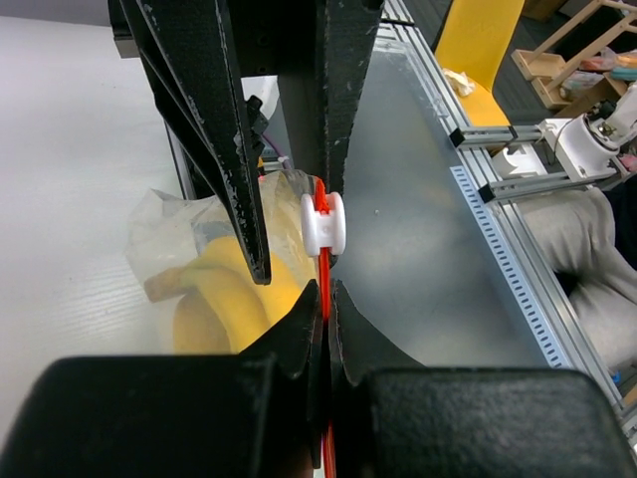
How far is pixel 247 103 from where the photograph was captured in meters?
0.378

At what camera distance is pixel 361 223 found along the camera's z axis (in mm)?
571

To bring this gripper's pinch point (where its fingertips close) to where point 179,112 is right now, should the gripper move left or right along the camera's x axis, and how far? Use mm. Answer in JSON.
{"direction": "left", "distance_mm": 50}

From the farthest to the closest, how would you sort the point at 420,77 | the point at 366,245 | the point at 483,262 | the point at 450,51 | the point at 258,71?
the point at 450,51 > the point at 420,77 > the point at 483,262 > the point at 366,245 > the point at 258,71

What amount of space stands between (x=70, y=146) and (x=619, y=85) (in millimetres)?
2870

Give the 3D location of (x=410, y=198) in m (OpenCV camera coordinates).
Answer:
(0.142, -0.067, 0.634)

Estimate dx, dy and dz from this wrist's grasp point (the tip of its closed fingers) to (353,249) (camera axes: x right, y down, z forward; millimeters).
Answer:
(41, -5, 397)

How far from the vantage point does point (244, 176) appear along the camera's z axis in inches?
4.17

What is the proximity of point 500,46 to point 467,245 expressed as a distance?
126.4 centimetres

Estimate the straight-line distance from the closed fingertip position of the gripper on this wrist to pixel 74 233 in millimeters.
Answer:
374

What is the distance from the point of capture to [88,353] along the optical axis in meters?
0.370

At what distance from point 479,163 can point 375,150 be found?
0.235 metres

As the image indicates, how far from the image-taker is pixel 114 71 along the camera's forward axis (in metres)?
0.517

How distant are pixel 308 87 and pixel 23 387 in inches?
15.32

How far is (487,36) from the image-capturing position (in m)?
1.462

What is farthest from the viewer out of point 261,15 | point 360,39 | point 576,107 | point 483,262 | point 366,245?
point 576,107

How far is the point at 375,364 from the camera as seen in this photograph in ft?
0.245

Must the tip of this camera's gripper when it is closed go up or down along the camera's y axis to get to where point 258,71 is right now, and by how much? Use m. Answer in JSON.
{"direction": "up", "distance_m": 0.082}

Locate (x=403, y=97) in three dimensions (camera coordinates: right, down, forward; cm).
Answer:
(15.4, -27.4, 74.4)

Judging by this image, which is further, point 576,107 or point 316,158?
point 576,107

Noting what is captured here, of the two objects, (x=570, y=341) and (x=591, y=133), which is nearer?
(x=570, y=341)

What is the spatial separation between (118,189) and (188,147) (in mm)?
368

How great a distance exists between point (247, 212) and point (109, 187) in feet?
1.339

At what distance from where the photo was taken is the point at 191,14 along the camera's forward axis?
84 mm

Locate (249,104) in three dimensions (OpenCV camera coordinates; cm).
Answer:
(-7.2, -13.2, 37.6)

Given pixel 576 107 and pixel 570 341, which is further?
pixel 576 107

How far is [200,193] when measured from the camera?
480mm
